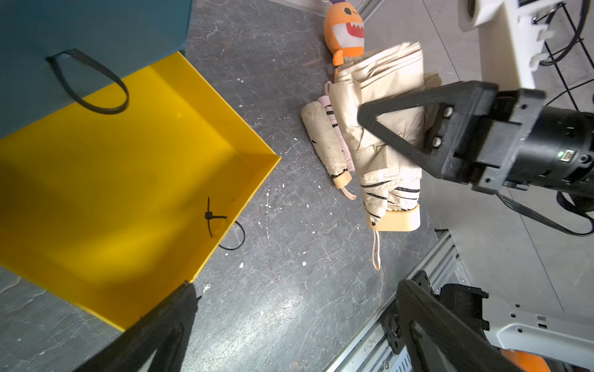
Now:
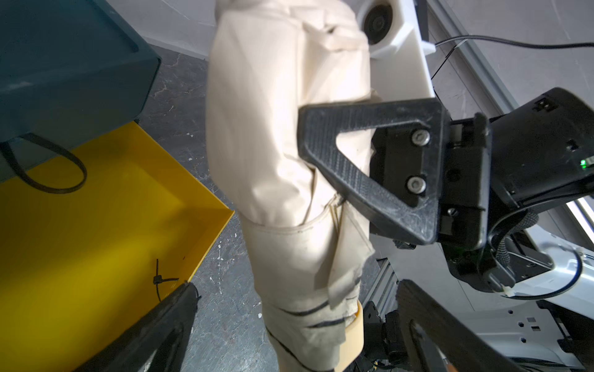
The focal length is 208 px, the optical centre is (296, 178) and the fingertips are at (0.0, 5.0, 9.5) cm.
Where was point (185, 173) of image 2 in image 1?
[236, 117]
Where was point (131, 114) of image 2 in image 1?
[175, 42]
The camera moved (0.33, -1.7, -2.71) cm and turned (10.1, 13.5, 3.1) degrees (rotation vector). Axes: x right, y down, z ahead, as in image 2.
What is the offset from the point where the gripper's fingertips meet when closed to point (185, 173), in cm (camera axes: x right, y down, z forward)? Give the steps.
Match in image 1: (236, 117)
Lens distortion: small, but non-square pixels can throw off triangulation
Estimated depth ≈ 24.2 cm
Right of the camera = (x - centre x) × depth / focal length = (185 - 296) × 24.2 / 208 = -12.9 cm
Down from the camera = (y - centre y) × depth / focal length = (173 - 178) × 24.2 / 208 = -0.6 cm
From the fingertips = (right, down, depth) - fingertips = (-12.9, -0.6, 24.2) - (0.0, 5.0, 9.5) = (-12.9, -5.6, 14.7) cm
Between the fingers? no
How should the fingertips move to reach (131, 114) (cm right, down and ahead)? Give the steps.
Match in image 1: (175, 42)
Lens distortion: small, but non-square pixels can throw off triangulation
Estimated depth ≈ 19.1 cm
Right of the camera ≈ -15.2 cm
Down from the camera ≈ -5.5 cm
From the fingertips = (right, down, depth) - fingertips = (-15.2, -5.5, 19.1) - (0.0, 5.0, 9.5) = (-15.2, -10.5, 9.6) cm
Between the fingers? no
